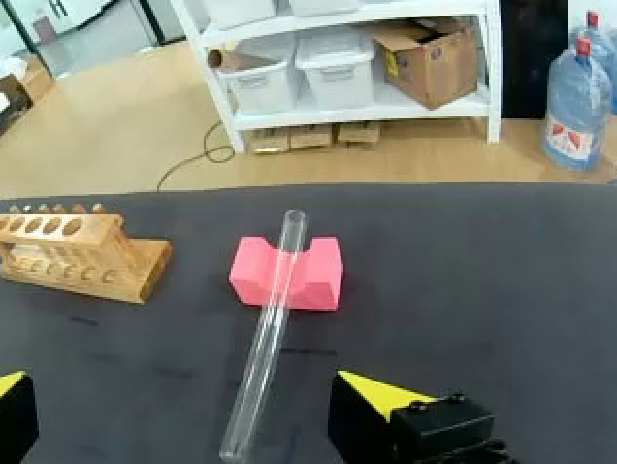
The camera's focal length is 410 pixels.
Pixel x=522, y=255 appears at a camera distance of 13 in.
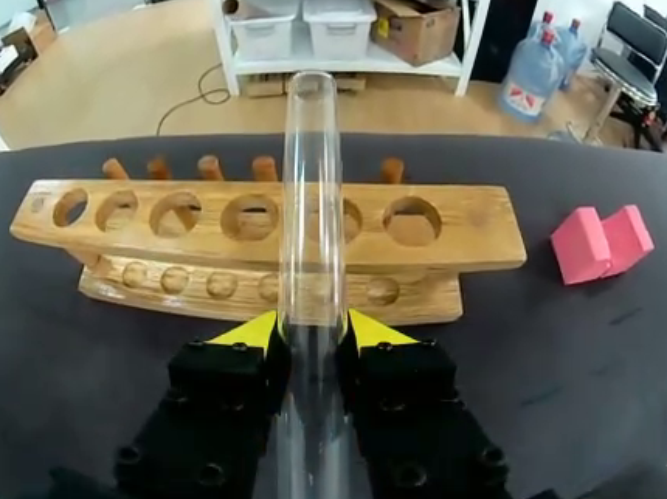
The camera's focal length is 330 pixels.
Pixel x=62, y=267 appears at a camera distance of 7 in.
